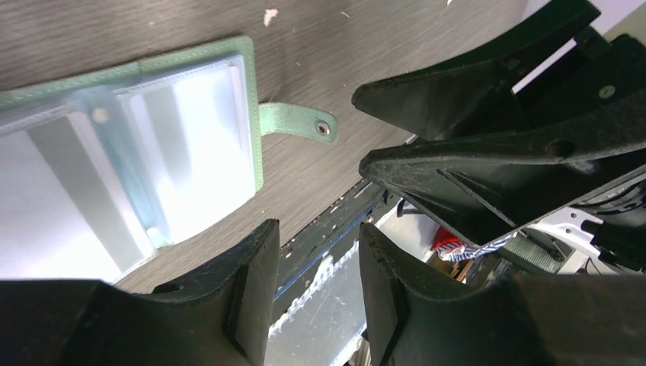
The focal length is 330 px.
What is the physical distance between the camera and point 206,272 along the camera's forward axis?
0.085m

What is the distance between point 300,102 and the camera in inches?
8.88

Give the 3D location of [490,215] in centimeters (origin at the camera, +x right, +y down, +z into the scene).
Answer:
(8.5, 1.5, 16.6)

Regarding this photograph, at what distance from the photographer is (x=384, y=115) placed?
19.4 centimetres

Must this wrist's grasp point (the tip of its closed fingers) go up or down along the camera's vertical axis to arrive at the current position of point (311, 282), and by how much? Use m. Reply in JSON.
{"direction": "down", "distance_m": 0.095}

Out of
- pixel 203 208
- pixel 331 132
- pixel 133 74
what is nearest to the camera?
pixel 133 74

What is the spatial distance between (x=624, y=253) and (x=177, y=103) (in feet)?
0.967

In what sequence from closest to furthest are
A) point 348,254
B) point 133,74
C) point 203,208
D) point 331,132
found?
point 133,74 < point 203,208 < point 331,132 < point 348,254

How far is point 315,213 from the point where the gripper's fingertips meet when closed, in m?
0.168

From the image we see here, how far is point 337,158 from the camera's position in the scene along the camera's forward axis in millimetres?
300

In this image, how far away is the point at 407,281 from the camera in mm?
76

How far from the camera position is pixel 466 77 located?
0.573 ft

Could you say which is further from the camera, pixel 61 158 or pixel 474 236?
pixel 474 236

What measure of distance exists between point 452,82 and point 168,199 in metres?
0.161

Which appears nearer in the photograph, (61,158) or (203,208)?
(61,158)

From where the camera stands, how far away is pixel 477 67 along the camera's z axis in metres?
0.170

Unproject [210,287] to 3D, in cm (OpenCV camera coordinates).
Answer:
(-2.4, 2.2, 7.1)

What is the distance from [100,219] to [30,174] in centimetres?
3.5

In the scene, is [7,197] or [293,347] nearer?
[7,197]

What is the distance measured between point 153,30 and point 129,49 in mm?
13

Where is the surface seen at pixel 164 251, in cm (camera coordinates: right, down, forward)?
(-9.6, 4.0, 19.7)

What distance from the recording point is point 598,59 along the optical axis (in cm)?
15.1

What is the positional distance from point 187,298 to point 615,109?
0.158 meters

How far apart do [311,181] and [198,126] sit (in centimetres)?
13.7

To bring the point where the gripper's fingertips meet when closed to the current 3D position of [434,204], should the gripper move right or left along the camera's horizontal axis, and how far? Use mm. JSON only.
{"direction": "right", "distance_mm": 59}

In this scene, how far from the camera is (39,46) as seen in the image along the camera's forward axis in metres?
0.111

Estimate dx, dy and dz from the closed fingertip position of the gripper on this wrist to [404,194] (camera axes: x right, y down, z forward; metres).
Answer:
(0.042, -0.013, 0.012)
